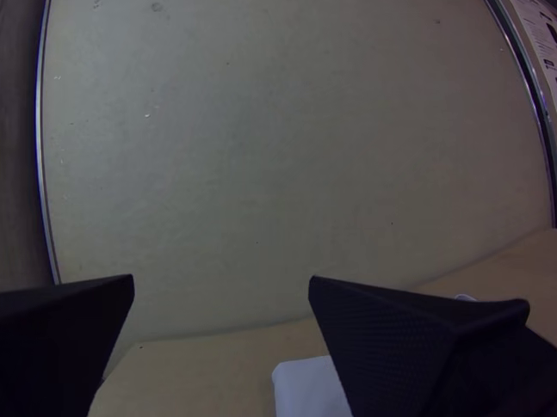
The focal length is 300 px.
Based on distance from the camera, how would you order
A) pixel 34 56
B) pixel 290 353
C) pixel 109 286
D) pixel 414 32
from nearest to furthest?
pixel 109 286 < pixel 290 353 < pixel 34 56 < pixel 414 32

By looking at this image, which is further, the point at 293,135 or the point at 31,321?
the point at 293,135

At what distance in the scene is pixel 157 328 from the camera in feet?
1.794

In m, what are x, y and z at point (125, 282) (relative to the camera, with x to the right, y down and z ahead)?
(-0.049, 0.025, 0.086)

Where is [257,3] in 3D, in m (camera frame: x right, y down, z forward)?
(-0.026, -0.485, 0.585)

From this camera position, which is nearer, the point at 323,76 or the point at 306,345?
the point at 306,345

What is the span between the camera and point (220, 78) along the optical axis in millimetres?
570

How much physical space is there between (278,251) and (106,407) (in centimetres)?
41.6

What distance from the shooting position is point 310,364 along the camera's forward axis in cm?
32.0

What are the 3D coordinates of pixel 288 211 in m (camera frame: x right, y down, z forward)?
(0.020, 0.005, 0.588)

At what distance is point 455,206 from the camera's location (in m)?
0.643

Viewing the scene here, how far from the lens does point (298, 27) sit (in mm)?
599

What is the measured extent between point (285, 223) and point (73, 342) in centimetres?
53.6

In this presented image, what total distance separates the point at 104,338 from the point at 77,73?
69.7 centimetres

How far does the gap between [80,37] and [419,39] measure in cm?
87.5

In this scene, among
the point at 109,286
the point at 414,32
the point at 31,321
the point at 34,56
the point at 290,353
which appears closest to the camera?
the point at 31,321

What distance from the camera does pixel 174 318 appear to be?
21.74 inches

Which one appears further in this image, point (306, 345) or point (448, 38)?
point (448, 38)

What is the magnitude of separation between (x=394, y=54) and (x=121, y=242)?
76.8 cm

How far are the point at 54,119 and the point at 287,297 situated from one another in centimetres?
64.7

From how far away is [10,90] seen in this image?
42.1 cm

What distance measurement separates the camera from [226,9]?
574 millimetres

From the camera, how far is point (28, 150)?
1.601ft
